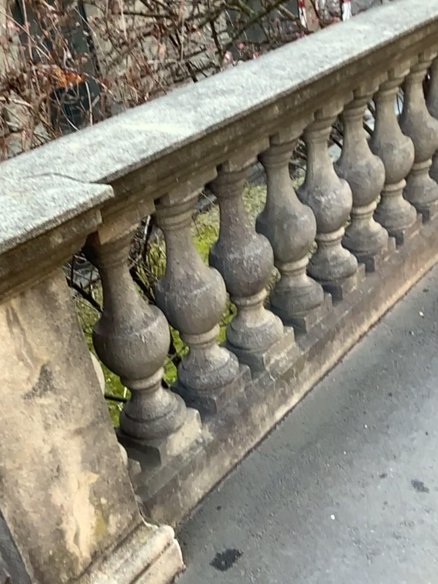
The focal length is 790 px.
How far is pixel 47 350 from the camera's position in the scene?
5.43ft

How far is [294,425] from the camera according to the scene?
253 cm

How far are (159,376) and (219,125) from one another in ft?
2.33

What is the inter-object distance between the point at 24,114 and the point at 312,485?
134 cm

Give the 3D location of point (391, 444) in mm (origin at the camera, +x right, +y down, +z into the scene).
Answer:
(521, 459, 2368)

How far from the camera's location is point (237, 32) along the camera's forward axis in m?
4.01

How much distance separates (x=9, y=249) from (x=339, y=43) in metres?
1.60

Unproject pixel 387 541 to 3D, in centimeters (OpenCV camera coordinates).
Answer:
(44, 64, 202)

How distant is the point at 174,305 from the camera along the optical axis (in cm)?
217

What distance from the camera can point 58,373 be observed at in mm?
1689

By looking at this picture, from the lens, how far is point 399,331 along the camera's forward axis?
2.96 metres

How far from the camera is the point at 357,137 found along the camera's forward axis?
2852 mm

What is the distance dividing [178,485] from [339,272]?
1017 millimetres

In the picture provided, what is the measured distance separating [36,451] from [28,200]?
1.72 ft

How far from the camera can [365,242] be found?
2.97m

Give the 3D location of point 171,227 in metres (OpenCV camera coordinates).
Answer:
(-0.12, -0.17, 2.05)

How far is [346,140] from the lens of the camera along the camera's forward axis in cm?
280
